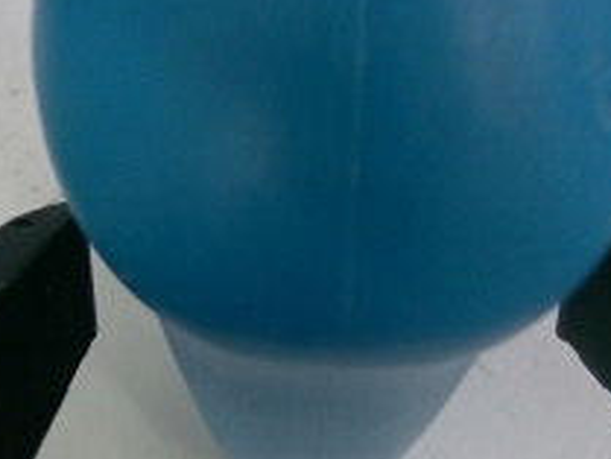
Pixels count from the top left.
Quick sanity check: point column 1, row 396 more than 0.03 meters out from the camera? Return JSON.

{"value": true}

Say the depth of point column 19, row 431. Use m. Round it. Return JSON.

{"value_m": 0.08}

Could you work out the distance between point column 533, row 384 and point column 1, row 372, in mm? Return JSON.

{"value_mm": 166}

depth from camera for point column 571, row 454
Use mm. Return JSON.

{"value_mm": 189}

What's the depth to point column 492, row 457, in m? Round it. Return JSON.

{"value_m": 0.19}

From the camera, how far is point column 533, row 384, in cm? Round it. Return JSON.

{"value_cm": 20}

